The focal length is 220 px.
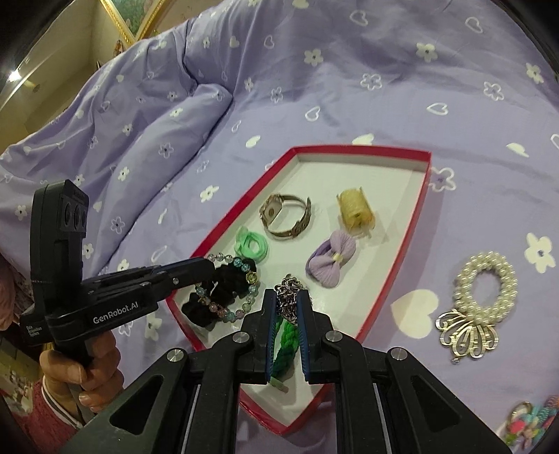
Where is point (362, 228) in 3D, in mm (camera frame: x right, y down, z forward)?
(76, -11, 200)

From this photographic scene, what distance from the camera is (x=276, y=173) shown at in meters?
0.313

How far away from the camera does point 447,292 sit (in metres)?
0.123

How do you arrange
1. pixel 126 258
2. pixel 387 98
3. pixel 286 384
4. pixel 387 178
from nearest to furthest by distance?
pixel 286 384 → pixel 387 178 → pixel 387 98 → pixel 126 258

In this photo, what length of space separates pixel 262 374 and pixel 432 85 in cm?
45.2

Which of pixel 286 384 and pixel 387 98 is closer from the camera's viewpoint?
pixel 286 384

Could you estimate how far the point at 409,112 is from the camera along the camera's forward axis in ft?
0.828

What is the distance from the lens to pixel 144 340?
8.95 inches

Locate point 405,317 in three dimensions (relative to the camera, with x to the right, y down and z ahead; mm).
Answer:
(86, 56, 129)

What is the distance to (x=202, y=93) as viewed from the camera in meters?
0.568

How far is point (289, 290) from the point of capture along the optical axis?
13.6cm

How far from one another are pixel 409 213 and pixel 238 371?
0.197 meters

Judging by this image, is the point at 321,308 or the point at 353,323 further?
the point at 321,308

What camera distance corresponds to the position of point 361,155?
0.253 metres

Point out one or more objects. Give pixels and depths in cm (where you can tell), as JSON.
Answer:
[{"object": "purple bow", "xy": [332, 262], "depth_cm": 17.7}, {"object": "glass bead bracelet", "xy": [227, 283]}, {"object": "silver chain", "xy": [287, 297]}, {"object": "silver pendant", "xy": [482, 297]}, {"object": "red-rimmed tray", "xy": [363, 150], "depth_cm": 24.6}, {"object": "watch", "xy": [287, 216], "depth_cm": 26.0}]

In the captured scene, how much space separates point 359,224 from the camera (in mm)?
197

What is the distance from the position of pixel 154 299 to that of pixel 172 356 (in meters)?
0.069

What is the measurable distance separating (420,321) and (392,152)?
192mm
